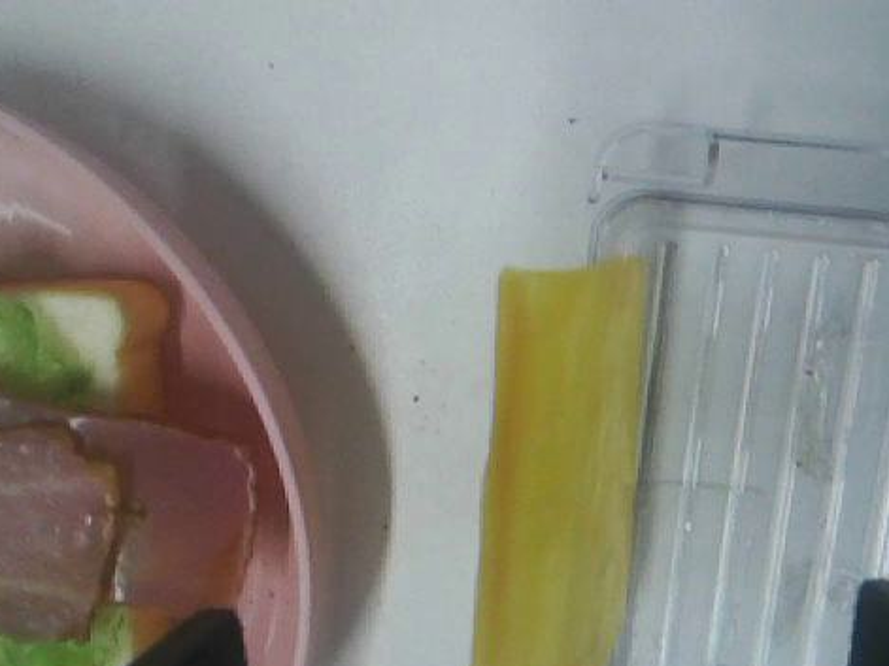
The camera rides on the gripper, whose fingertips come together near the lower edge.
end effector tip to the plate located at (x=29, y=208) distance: 17.5 cm
